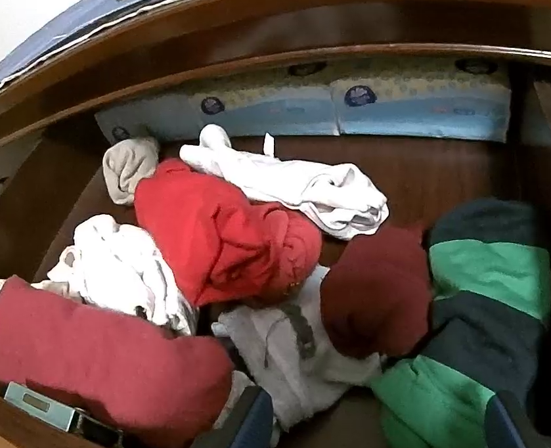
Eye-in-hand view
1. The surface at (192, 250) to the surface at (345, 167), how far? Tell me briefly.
Looks like 98 millimeters.
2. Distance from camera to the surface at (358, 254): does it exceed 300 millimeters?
No.
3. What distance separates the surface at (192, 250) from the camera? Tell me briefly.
I'd estimate 183 millimeters.
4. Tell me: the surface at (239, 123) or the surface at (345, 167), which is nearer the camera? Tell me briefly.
The surface at (345, 167) sits closer.
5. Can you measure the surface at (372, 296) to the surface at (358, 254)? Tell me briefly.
About 23 millimeters apart.
